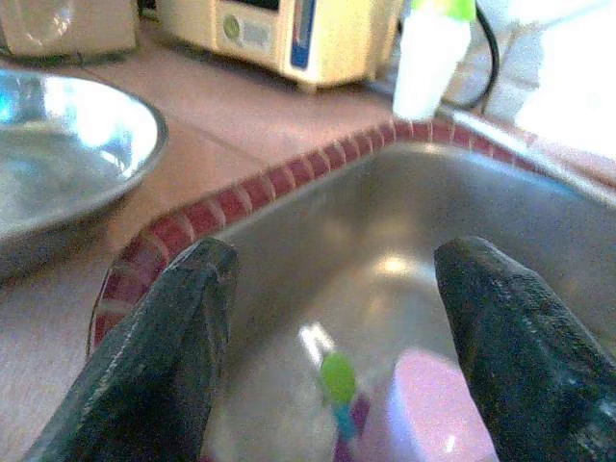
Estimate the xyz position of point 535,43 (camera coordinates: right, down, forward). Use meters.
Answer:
(0.207, -0.166, 0.353)

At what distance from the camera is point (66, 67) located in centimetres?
33.0

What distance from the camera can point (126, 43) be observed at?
1.160 feet

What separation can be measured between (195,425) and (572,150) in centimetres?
39.3

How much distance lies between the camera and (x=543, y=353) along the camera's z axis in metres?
0.059

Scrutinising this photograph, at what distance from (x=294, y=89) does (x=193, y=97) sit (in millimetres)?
96

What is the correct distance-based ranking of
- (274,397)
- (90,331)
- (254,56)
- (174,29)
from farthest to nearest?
(174,29) → (254,56) → (274,397) → (90,331)

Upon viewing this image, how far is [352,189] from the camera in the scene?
30.4 cm

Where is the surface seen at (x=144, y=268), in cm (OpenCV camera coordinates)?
(-6.8, 1.8, 16.2)

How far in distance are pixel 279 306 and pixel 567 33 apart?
34.0 cm

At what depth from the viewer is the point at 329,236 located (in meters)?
0.304

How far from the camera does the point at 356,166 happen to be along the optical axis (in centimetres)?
29.5

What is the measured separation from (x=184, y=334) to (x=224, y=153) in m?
0.199

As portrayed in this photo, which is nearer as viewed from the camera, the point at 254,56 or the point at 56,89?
the point at 56,89

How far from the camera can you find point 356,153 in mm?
291

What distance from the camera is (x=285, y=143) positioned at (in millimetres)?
273

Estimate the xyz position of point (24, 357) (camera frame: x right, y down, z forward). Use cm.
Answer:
(-8.8, 4.1, 11.9)

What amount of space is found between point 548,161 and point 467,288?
0.276 m

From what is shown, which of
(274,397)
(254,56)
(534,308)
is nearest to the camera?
(534,308)

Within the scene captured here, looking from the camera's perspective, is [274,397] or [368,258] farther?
[368,258]

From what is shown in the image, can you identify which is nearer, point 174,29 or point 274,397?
point 274,397

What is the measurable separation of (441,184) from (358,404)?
20.1 centimetres

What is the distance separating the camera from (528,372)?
2.44 inches
